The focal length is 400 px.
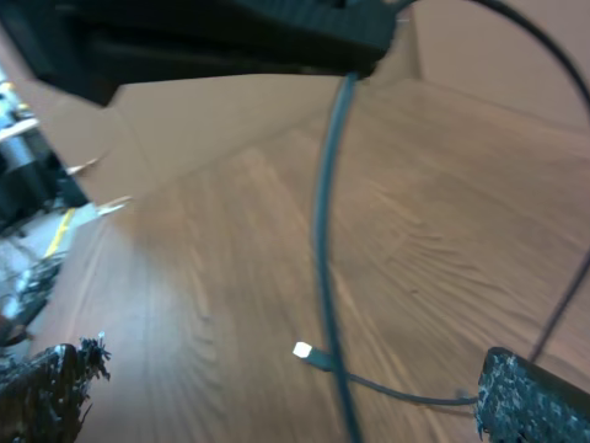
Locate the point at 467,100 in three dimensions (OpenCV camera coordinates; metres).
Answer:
(0.313, -0.219, 0.723)

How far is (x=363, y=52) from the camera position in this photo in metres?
0.103

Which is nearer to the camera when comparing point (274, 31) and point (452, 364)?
point (274, 31)

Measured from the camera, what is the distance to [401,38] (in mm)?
856

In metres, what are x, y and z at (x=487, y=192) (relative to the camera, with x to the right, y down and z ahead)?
(0.240, -0.036, 0.499)

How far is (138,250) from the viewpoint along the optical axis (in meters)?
0.672

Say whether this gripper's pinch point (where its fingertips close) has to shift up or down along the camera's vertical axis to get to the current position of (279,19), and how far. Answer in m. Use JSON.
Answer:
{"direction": "up", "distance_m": 0.081}

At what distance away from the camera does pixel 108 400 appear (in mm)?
425

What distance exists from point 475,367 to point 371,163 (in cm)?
39.1

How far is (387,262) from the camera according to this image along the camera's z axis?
0.456 metres

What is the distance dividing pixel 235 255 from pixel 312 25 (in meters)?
0.488

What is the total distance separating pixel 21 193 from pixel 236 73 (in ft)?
13.421

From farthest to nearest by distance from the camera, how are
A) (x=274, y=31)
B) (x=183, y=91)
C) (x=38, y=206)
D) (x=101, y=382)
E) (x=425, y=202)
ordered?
(x=38, y=206), (x=183, y=91), (x=425, y=202), (x=101, y=382), (x=274, y=31)

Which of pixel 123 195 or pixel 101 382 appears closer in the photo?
pixel 101 382

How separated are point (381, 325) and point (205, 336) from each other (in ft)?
0.656

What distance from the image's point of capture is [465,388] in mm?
317

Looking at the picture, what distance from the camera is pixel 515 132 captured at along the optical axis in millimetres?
589

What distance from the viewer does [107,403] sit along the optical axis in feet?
1.387

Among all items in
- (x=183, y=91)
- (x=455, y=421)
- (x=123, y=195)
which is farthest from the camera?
(x=123, y=195)

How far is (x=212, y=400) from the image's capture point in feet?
1.258

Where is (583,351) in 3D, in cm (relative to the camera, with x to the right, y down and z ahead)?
(22.4, 10.1, 31.1)

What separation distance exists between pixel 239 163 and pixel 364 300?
1.638 ft

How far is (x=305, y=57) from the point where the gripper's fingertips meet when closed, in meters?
0.078

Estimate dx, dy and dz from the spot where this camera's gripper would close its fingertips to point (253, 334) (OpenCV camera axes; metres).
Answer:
(-0.043, 0.088, 0.340)

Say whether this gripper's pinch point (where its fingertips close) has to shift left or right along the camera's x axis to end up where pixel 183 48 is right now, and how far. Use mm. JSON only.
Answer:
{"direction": "left", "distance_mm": 27}

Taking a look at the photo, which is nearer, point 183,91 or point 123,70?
point 123,70

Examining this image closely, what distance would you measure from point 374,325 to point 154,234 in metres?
0.454
